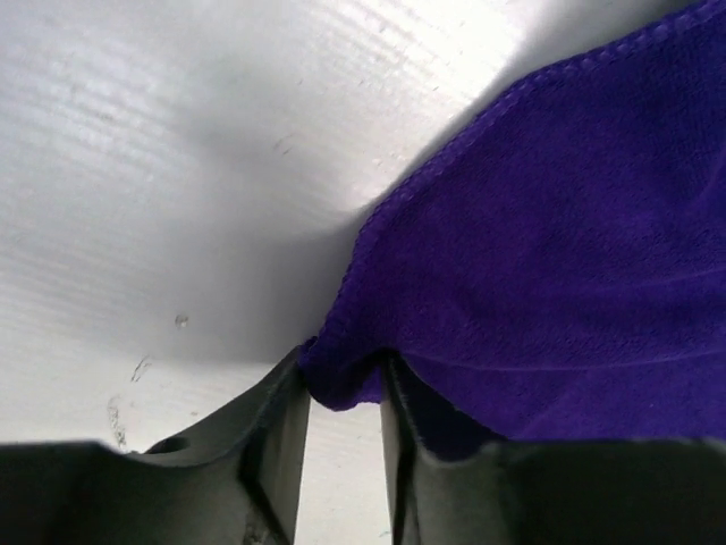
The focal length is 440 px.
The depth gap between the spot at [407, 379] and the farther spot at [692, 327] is 6.0 cm.
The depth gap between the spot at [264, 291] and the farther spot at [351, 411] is 3.6 cm.
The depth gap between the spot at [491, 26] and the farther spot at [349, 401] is 3.8 cm.
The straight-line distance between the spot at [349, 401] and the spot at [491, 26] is 11.7 cm.
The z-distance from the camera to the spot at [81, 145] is 10.3 cm.
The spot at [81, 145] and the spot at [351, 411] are 12.3 cm apart.
